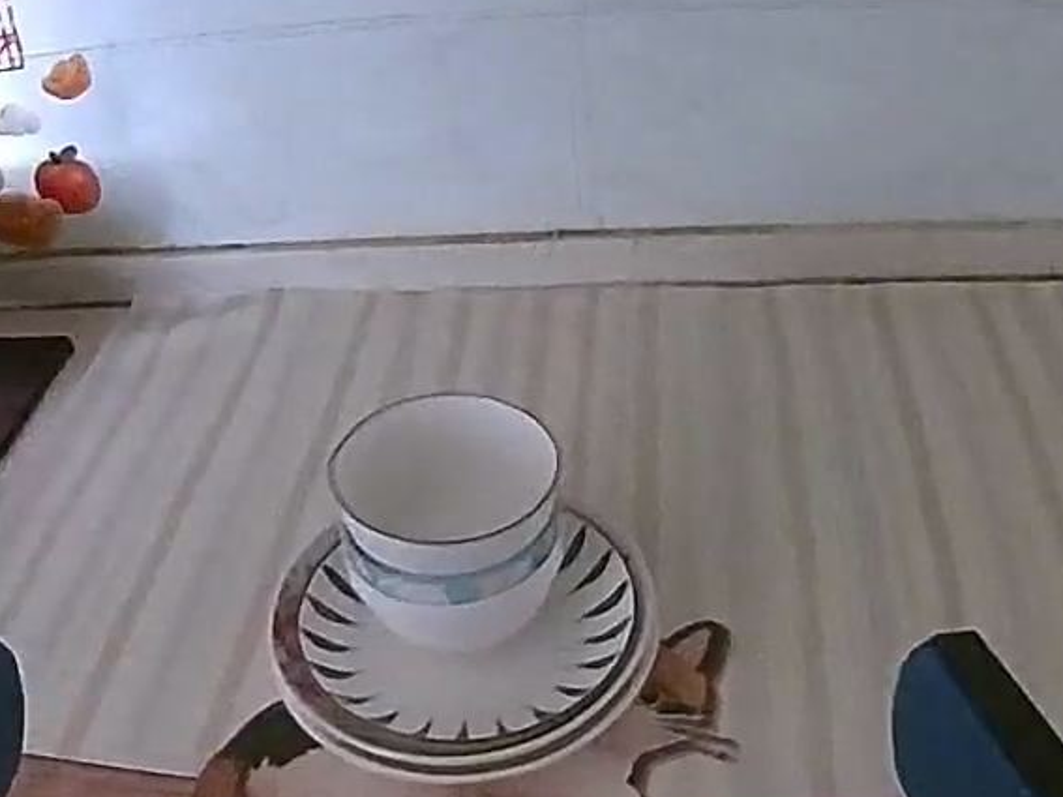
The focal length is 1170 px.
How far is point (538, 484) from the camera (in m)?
0.56
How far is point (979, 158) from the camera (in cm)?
83.6
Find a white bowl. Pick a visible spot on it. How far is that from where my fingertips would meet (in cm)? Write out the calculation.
Where the fingertips would meet: pixel (466, 643), depth ≈ 12.9 cm
White bowl: pixel (445, 481), depth ≈ 57.8 cm
Ahead = object depth − fingertip depth = 57.8 − 12.9 = 44.9 cm
Right of the fingertips ≈ -0.7 cm
Down from the fingertips ≈ 4.2 cm
Total distance = √(ahead² + right² + down²) = √(44.9² + (-0.7)² + 4.2²) = 45.1 cm
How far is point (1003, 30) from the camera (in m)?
0.78
